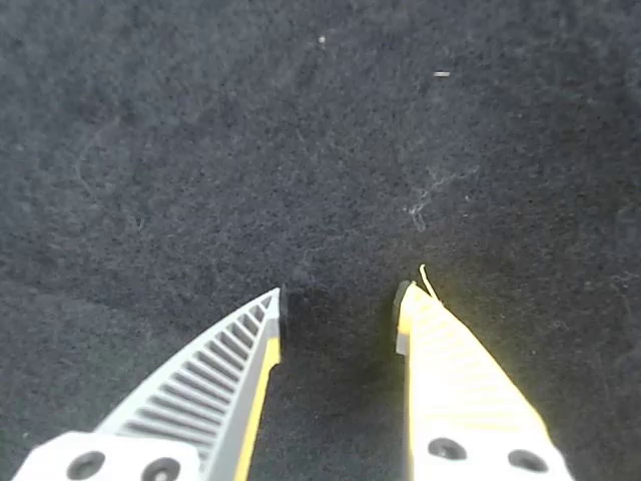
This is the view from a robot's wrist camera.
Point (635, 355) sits 13.7 centimeters from the camera.
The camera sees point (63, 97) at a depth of 12.0 centimeters.
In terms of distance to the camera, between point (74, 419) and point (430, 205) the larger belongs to point (74, 419).
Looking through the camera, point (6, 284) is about 13.8 centimeters away.
